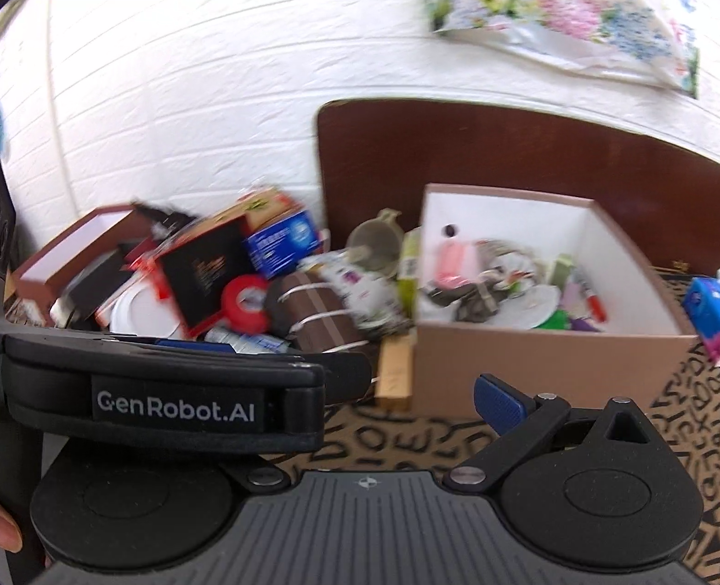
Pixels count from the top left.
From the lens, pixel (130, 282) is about 39.0 cm away.
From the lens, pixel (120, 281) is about 39.3 cm away.
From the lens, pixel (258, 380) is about 6.5 cm away.
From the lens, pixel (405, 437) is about 28.7 cm away.
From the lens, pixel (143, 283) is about 34.2 cm away.
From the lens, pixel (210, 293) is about 37.6 cm away.
